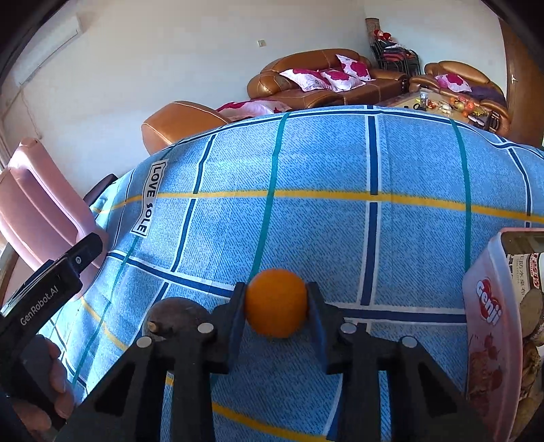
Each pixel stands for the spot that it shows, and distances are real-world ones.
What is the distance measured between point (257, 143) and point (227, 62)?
2276 millimetres

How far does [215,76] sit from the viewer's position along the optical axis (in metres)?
1.631

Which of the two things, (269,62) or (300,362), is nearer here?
(300,362)

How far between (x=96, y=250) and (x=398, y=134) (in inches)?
9.90

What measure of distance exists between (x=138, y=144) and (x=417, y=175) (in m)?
2.199

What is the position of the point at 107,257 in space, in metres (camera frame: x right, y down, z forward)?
(-0.228, 0.033, 0.218)

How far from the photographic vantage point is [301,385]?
0.298ft

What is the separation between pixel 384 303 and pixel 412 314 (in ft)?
0.066

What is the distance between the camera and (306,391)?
0.088m

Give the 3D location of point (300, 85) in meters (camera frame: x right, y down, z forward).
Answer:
(0.246, -1.379, 1.572)

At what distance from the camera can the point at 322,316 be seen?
8.1cm

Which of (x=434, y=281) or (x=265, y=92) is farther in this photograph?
(x=265, y=92)

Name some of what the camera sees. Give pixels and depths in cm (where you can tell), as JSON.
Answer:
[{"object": "pink tin", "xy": [490, 326]}, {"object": "dark brown fruit", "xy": [177, 315], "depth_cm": 9.3}, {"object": "orange", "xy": [276, 302], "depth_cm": 9.7}, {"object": "blue checked cloth", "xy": [340, 231], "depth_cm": 13.7}]

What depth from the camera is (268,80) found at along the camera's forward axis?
1695 millimetres

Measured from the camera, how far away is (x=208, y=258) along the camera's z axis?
16.2 cm

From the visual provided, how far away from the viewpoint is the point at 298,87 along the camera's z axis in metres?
1.638

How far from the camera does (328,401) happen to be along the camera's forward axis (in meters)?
0.081

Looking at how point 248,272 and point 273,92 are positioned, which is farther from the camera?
point 273,92
